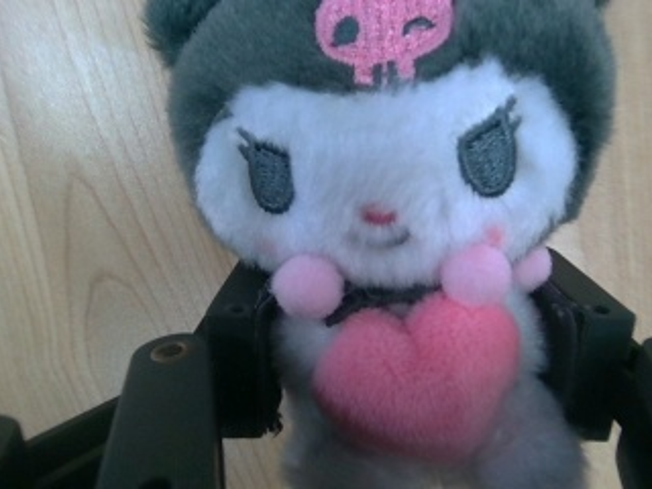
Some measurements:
### What is the Euclidean distance between the spot at pixel x=616, y=198 and the spot at pixel x=553, y=182, in cm? Return JSON.
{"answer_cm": 6.8}

### Distance of the spot at pixel x=553, y=182 from the lens, in cm? Return JSON.
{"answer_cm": 6.6}

### Of the spot at pixel x=227, y=113 and the spot at pixel x=642, y=333, which lies nearer to the camera? Return JSON.
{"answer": "spot at pixel x=227, y=113"}

### Work out whether the spot at pixel x=496, y=373 or the spot at pixel x=616, y=198 is the more distant one. Return JSON.
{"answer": "spot at pixel x=616, y=198"}

### What's the camera's distance to the spot at pixel x=74, y=257, in cm? Return JSON.
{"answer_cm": 12.8}

### Estimate how far the spot at pixel x=74, y=257 lies from the spot at pixel x=496, y=373 in the physical scene. I need it in cm. Return JSON.
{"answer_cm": 11.6}

### Give the depth of the spot at pixel x=424, y=469 relative to the camera. I need it in cm. Return JSON.
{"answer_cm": 6.5}

